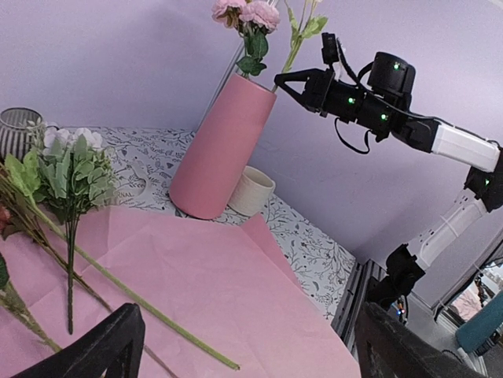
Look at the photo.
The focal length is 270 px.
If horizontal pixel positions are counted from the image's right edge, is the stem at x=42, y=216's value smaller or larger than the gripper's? larger
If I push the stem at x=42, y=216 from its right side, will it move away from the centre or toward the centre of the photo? away from the centre
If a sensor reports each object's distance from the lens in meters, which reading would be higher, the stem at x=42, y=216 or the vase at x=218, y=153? the vase
